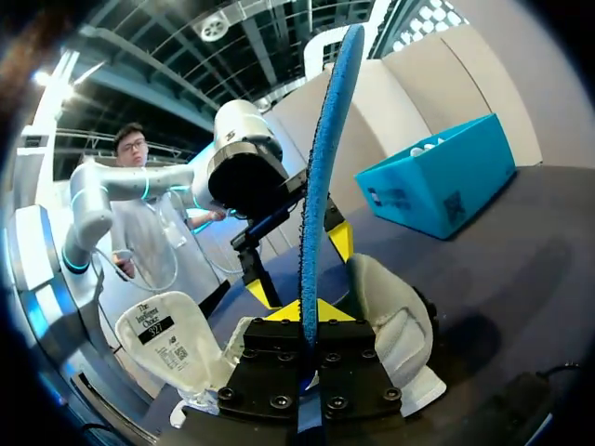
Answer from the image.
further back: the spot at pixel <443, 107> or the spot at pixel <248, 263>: The spot at pixel <443, 107>.
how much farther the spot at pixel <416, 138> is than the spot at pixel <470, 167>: 1.29 metres.
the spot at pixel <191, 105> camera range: 3.95 metres.
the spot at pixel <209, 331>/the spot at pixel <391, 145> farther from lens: The spot at pixel <391, 145>.
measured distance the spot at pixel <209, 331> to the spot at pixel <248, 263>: 0.09 metres.
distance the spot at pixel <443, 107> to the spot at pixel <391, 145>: 0.86 metres.
